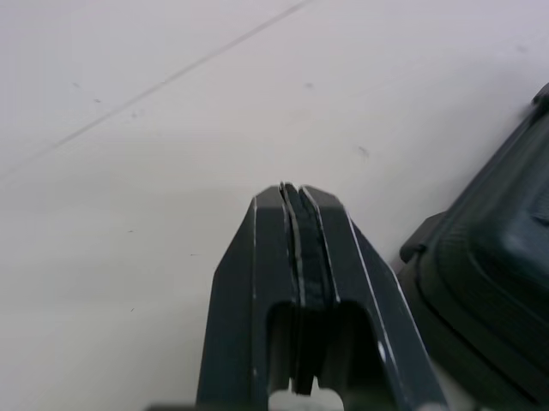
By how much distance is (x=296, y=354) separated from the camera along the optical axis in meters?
0.062

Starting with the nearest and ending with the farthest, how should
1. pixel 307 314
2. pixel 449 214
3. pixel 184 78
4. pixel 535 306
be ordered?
1. pixel 307 314
2. pixel 535 306
3. pixel 449 214
4. pixel 184 78

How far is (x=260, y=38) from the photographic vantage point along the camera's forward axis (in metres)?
0.221

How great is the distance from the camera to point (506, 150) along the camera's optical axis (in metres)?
0.148

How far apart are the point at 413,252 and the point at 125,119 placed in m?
0.148

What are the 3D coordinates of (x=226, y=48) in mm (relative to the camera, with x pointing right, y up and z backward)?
(-30, 98, -213)

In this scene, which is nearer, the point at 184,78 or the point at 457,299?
the point at 457,299

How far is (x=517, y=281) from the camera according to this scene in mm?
84

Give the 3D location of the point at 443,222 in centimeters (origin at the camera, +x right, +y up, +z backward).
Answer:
(6.0, -0.7, -11.8)

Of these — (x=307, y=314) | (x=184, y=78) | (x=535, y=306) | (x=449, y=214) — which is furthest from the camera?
(x=184, y=78)

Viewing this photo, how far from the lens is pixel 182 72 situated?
0.196 metres

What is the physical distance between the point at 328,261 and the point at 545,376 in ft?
0.246

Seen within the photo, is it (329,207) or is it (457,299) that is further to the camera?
(457,299)

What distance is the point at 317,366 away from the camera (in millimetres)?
64

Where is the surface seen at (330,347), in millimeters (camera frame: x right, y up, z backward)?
(10, -26, -61)

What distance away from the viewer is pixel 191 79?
0.193 metres

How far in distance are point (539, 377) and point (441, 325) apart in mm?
25

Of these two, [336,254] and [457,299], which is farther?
[457,299]

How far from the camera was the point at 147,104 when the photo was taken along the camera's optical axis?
17.9cm

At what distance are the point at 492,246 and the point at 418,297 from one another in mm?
28

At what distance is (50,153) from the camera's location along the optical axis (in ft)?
0.518

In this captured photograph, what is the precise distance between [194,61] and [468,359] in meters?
0.199
